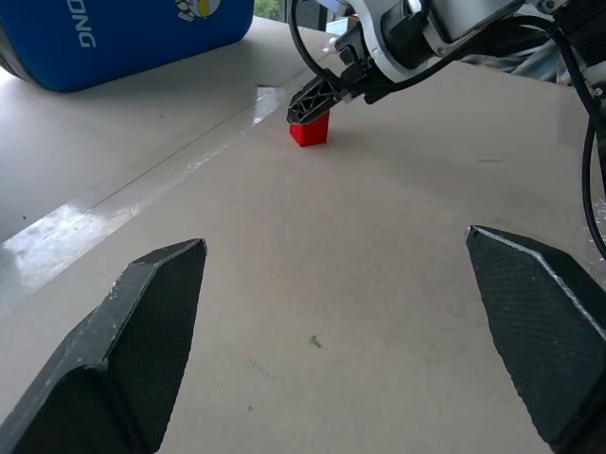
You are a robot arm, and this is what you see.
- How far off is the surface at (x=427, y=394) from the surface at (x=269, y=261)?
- 127 mm
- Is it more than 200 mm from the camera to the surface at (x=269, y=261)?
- yes
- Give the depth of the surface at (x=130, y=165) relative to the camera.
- 334 mm
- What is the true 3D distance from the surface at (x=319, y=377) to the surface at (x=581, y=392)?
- 153 mm
